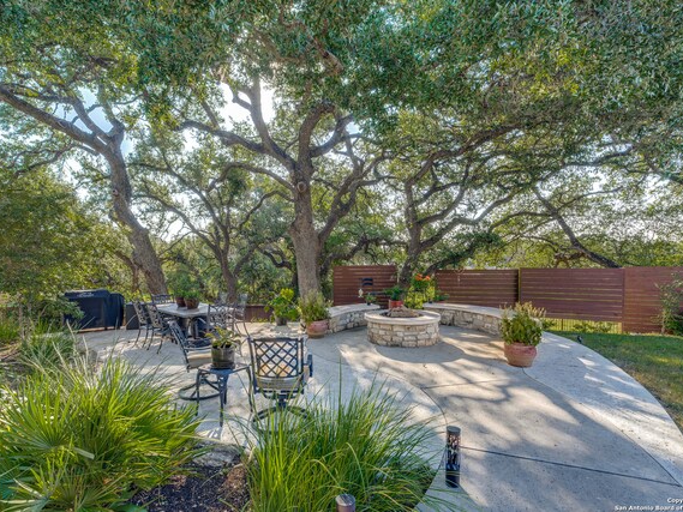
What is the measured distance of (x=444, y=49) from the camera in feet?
14.1

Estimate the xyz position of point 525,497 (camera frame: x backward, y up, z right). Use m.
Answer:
(-2.23, -1.62, 1.23)

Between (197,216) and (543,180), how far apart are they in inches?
464

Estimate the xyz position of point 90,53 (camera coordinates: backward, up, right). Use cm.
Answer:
(-565, 357, -442)

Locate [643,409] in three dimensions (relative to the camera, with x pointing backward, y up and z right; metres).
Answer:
(-3.51, -1.60, 3.15)

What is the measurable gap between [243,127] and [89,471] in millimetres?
9360

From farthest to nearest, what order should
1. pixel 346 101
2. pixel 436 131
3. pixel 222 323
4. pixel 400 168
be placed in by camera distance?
1. pixel 400 168
2. pixel 436 131
3. pixel 222 323
4. pixel 346 101

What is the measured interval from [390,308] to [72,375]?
5530mm

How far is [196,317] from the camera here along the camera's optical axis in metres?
6.12

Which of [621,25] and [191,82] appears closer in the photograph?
[621,25]

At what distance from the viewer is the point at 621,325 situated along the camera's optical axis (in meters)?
8.91

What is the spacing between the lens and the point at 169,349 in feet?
19.6

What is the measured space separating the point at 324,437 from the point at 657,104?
5.80 metres

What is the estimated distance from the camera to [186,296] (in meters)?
6.33

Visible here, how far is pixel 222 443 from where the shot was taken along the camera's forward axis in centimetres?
256

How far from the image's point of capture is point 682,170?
5925mm

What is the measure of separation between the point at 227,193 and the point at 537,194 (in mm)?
10531

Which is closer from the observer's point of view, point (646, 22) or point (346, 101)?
point (646, 22)

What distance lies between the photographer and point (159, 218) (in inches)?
514

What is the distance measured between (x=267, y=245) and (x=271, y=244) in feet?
0.76

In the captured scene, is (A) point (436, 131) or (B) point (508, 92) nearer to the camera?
(B) point (508, 92)

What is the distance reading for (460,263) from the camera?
10372mm

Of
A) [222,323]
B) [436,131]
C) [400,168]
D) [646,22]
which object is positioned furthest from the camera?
[400,168]
